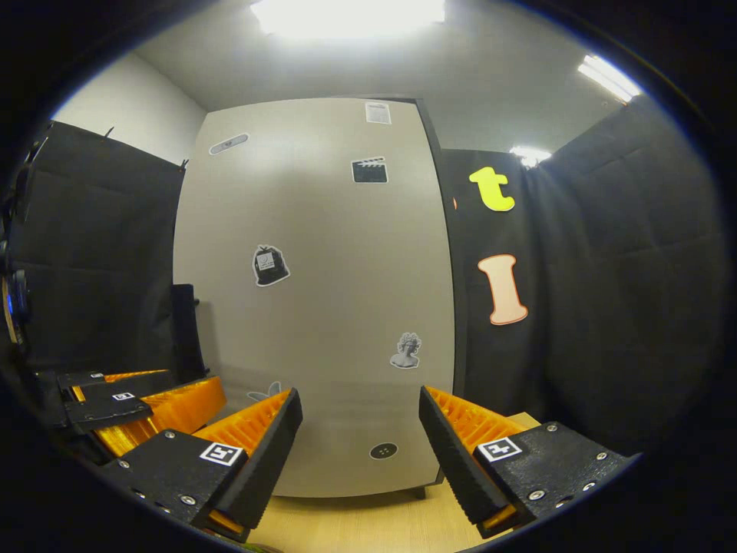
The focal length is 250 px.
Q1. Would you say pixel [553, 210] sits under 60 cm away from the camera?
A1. No

